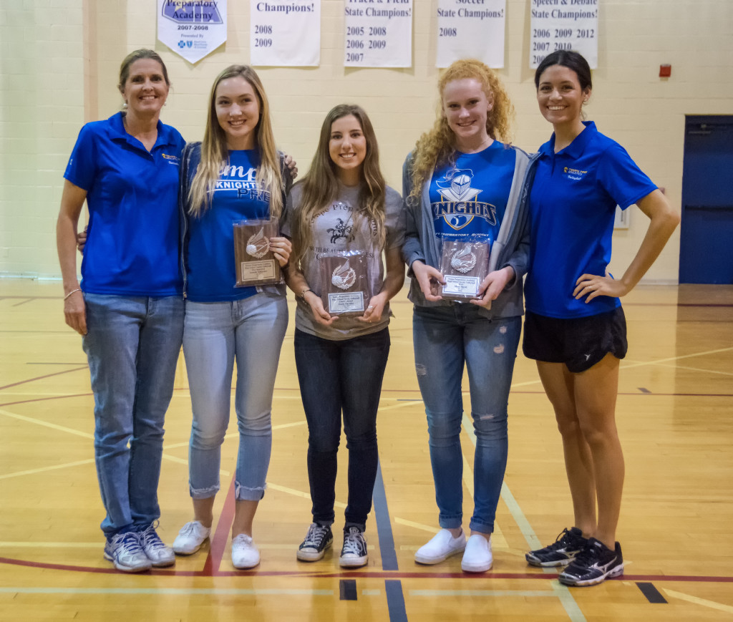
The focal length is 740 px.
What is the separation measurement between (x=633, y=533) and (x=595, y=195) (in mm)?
1339

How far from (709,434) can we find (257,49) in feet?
24.4

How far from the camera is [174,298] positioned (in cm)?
246

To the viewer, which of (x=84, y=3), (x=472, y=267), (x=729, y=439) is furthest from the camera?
(x=84, y=3)

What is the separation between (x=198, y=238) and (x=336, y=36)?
7696 millimetres

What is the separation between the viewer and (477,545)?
2.50 meters

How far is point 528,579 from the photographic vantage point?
2.44 meters

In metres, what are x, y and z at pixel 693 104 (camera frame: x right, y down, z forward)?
(4.27, -2.69, 9.67)

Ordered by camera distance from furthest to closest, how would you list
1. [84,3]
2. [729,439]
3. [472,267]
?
[84,3], [729,439], [472,267]

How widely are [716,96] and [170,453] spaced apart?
29.1 ft

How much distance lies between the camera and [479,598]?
2.30 meters

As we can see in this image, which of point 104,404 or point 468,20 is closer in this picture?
point 104,404

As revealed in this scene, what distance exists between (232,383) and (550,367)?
3338 millimetres

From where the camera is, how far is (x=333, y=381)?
8.19 feet

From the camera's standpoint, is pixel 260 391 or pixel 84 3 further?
pixel 84 3

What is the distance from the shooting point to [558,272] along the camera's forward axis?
2371 mm

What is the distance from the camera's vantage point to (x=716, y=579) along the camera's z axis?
244 cm

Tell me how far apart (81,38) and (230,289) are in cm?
812

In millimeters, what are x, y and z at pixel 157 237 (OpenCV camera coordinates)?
(-682, -240, 2412)

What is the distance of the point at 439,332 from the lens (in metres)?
2.48

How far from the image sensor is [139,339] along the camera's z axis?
247 cm

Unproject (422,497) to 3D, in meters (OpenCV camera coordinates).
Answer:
(0.24, 0.79, 3.15)
